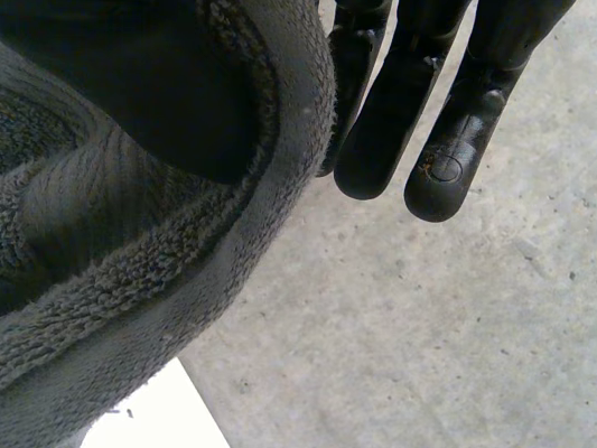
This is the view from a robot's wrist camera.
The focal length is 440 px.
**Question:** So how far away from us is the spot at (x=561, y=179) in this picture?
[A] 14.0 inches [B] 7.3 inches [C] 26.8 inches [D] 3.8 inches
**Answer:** [C] 26.8 inches

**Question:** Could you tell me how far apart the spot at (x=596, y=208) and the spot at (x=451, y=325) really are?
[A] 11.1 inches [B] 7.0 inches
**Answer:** [A] 11.1 inches

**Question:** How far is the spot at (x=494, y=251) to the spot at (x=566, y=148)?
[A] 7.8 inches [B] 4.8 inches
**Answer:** [A] 7.8 inches

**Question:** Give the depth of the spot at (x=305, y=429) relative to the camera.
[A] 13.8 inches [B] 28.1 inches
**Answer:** [B] 28.1 inches

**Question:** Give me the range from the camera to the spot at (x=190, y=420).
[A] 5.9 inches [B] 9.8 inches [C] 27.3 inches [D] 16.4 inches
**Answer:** [C] 27.3 inches

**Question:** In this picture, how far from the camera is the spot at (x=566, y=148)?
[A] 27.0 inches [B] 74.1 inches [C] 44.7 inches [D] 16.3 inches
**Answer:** [A] 27.0 inches

